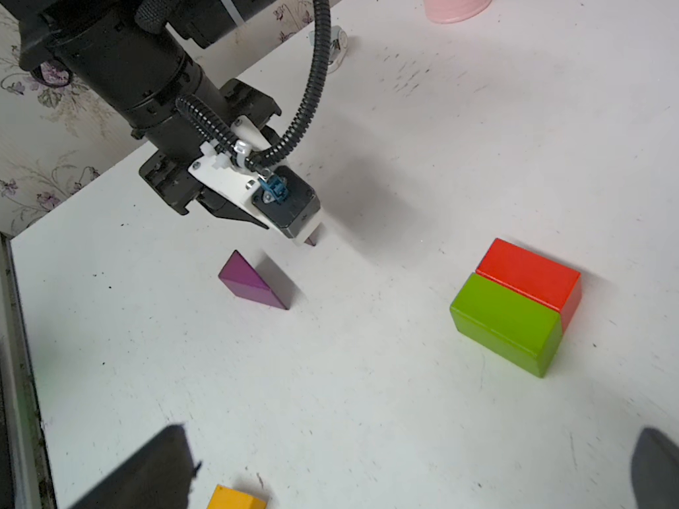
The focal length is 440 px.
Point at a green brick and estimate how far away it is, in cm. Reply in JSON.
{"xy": [512, 325], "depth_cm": 26.2}
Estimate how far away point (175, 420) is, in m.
0.319
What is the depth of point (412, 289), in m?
0.332
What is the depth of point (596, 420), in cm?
24.3
